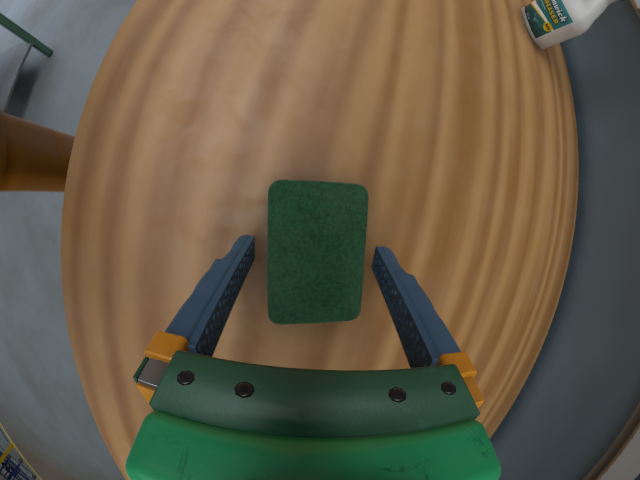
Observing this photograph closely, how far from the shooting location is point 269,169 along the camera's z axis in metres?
0.175

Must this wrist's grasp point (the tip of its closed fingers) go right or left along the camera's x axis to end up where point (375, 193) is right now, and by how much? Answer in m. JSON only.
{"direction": "right", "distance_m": 0.048}

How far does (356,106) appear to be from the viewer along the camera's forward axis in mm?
181

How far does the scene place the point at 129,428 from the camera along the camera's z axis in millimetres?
174

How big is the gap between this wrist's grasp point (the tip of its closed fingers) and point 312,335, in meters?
0.079

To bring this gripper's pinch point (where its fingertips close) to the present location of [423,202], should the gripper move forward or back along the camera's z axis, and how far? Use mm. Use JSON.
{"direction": "forward", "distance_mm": 36}

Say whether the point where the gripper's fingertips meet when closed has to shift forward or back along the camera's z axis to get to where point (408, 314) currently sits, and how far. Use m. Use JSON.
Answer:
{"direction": "back", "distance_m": 0.066}

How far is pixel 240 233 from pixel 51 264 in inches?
60.67

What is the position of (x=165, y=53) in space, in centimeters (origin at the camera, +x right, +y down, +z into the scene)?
(-13.1, -15.8, 14.1)

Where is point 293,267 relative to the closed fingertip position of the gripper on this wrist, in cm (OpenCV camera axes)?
(-1.3, 0.9, -1.2)

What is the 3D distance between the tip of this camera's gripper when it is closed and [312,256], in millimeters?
11

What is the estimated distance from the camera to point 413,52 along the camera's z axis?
184 mm

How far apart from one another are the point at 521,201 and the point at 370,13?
27.1 centimetres

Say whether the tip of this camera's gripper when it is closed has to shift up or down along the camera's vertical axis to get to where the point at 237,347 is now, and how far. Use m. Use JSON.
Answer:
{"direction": "down", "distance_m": 0.082}

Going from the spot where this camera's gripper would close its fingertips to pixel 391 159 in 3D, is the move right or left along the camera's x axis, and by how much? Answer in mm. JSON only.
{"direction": "right", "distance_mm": 62}

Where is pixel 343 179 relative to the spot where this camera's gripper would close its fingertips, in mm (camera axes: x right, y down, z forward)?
(21, -55, 19)

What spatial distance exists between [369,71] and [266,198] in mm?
141

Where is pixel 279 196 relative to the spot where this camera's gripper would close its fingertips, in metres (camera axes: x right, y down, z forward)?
(-0.021, -0.034, -0.020)

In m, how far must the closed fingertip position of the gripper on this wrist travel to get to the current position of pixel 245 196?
0.065

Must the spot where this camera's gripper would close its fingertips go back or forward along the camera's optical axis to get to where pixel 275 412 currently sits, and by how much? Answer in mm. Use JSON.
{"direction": "back", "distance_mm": 123}
